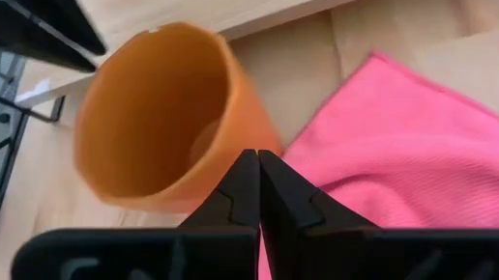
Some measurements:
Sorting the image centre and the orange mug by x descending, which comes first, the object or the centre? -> The centre
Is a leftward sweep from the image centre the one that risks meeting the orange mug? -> Yes
